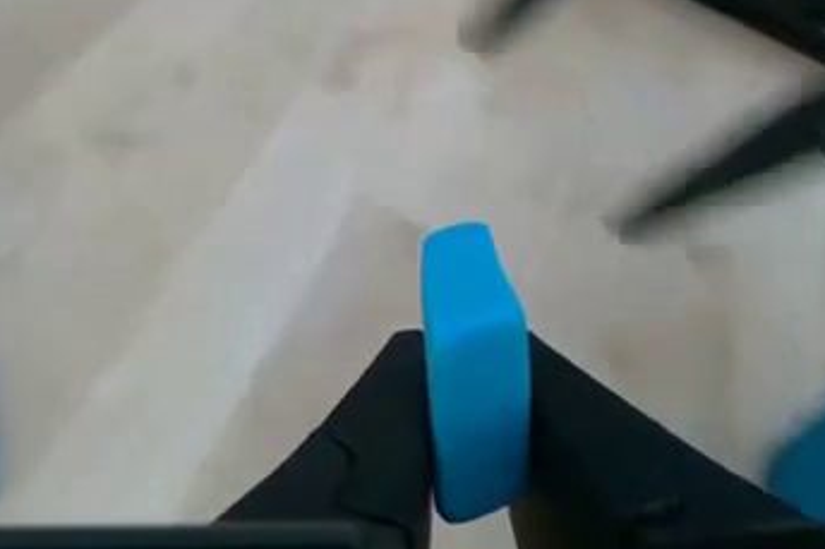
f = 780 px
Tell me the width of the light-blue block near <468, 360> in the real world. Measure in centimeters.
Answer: Best guess: 1.1 cm.
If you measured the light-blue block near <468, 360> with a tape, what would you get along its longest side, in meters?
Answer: around 0.035 m
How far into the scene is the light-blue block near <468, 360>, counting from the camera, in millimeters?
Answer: It's 80 mm away.
